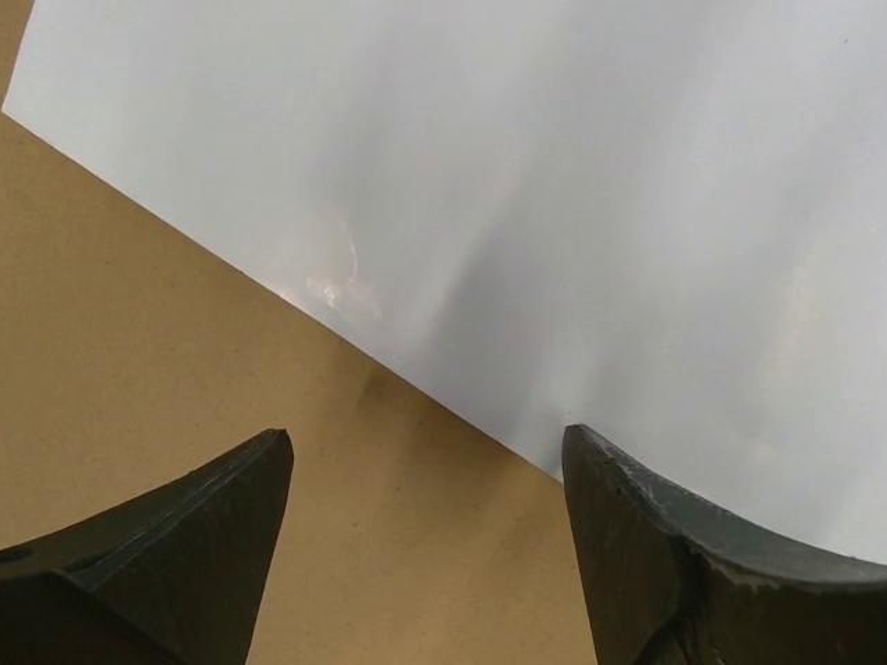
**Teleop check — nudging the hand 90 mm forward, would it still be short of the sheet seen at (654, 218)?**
no

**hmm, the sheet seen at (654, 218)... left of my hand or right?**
right

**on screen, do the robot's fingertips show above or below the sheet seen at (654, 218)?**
below

